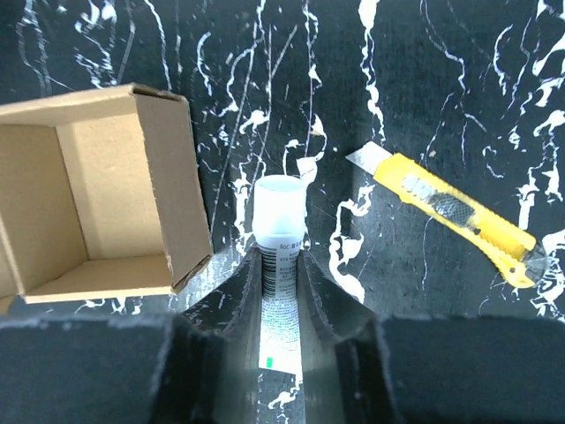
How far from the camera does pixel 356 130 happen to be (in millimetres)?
229

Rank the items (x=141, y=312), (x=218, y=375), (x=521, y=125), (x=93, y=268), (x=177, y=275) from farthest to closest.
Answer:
1. (x=141, y=312)
2. (x=93, y=268)
3. (x=521, y=125)
4. (x=177, y=275)
5. (x=218, y=375)

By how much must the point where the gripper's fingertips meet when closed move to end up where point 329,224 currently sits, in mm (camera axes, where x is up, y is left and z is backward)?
(13, -32, -92)

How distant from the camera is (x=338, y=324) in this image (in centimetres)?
7.4

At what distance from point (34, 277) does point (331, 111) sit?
0.215 meters

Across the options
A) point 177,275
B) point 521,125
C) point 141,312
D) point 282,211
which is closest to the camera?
point 282,211

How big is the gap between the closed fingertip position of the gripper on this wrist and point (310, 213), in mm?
96

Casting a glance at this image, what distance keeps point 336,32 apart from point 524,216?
173 mm

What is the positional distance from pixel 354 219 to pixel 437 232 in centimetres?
5.7

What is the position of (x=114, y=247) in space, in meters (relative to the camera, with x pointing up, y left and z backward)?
(-0.024, 0.130, -0.260)

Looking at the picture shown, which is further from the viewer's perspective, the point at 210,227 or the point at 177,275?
the point at 210,227

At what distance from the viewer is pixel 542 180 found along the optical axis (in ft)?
0.728

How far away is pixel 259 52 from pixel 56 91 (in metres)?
0.150

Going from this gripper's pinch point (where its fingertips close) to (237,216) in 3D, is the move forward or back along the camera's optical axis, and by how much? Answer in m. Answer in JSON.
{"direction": "forward", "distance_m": 0.098}

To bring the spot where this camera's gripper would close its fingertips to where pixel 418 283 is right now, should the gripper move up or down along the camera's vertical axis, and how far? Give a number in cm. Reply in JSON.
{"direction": "down", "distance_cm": 2.8}

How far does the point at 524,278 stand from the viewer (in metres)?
0.224

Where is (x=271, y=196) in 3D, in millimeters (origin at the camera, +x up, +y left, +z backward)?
(7, 5, -125)

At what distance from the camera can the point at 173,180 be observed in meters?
0.201

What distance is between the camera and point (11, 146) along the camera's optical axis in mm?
206

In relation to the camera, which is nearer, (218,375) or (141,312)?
(218,375)

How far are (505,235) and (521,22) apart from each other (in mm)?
131

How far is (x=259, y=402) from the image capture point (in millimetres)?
269

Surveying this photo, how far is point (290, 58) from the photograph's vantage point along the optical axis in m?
0.226

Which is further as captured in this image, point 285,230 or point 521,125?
point 521,125

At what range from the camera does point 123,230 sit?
10.09 inches

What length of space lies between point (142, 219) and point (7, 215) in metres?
0.078

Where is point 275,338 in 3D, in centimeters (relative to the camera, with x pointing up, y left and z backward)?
(-5.4, 0.4, -15.3)
